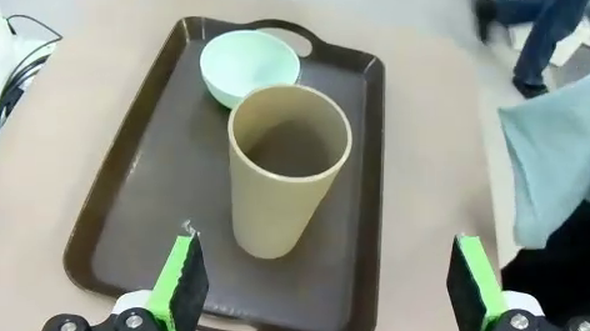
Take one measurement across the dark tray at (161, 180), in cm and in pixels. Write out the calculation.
Actual size ≈ 29.1 cm
Edges: (101, 169), (382, 188)
Apparent size = √((382 − 101)² + (188 − 169)²) = 282 px
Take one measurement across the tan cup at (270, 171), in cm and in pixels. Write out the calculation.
Actual size ≈ 7.8 cm
Edges: (230, 173), (340, 169)
Apparent size = √((340 − 230)² + (173 − 169)²) = 110 px
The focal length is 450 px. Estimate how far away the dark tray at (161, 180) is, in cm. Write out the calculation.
Depth = focal length × actual size ÷ apparent size = 450 × 29.1 ÷ 282 = 46.4 cm
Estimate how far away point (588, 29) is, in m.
2.155
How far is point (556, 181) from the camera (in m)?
0.338
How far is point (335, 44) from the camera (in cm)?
65.4
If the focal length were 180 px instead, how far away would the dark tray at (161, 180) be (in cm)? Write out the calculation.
Depth = focal length × actual size ÷ apparent size = 180 × 29.1 ÷ 282 = 18.6 cm
